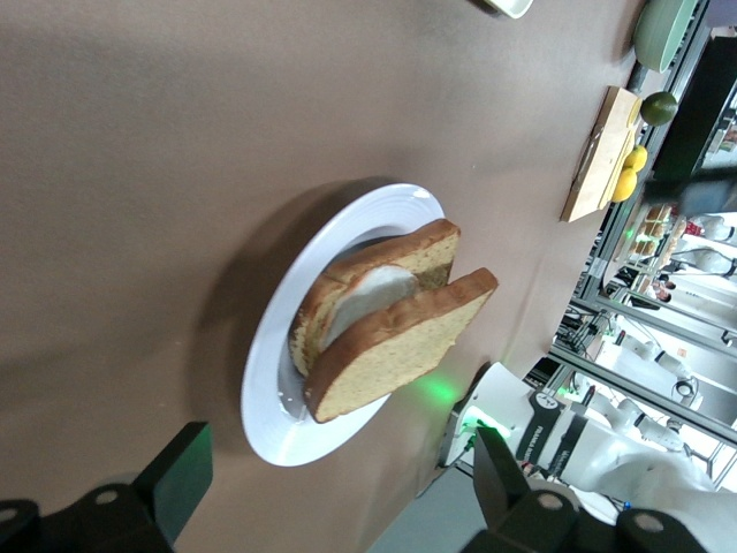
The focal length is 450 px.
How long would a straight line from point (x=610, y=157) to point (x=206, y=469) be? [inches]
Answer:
38.1 inches
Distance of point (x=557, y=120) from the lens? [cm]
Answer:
59.0 centimeters
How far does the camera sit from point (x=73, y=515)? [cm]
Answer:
10.4 centimeters
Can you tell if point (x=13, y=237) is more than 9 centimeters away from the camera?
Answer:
yes
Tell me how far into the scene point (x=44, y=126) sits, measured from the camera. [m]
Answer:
0.154 meters
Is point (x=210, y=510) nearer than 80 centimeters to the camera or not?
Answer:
yes
